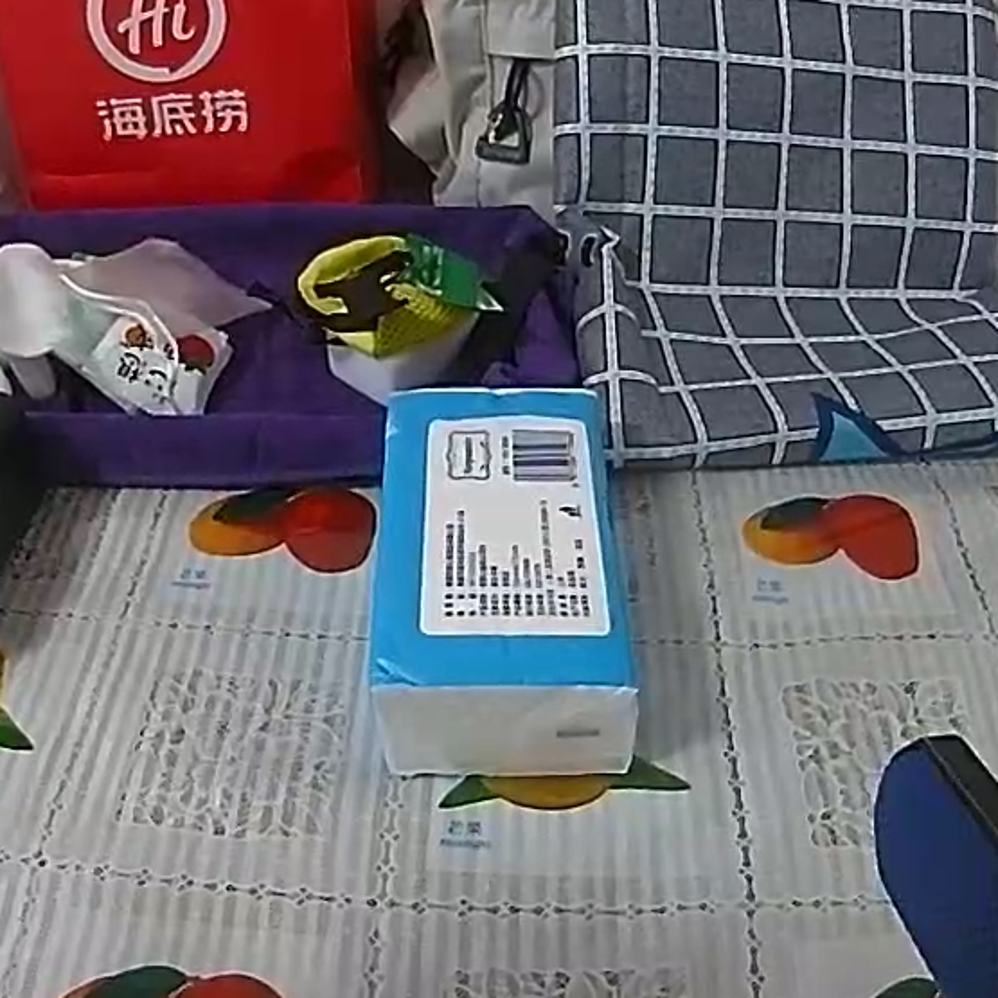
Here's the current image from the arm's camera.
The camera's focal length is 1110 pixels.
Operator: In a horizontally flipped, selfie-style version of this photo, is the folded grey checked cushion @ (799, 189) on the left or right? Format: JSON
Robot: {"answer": "left"}
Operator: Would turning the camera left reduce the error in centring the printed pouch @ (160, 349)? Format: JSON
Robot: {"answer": "yes"}
